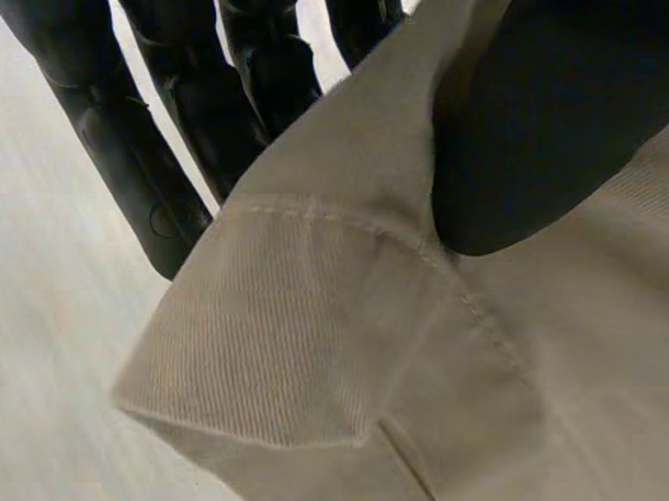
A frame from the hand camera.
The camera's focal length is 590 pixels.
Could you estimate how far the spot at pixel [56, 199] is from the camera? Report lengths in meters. 0.627
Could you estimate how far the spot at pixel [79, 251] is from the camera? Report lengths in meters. 0.627
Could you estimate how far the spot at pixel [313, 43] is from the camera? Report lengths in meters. 0.737
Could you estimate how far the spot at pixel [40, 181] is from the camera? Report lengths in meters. 0.625
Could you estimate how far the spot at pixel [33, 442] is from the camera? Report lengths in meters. 0.589
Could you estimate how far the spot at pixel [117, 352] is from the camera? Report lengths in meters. 0.623
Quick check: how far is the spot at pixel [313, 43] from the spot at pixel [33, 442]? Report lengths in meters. 0.547
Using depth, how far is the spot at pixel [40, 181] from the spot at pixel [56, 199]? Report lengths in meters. 0.025
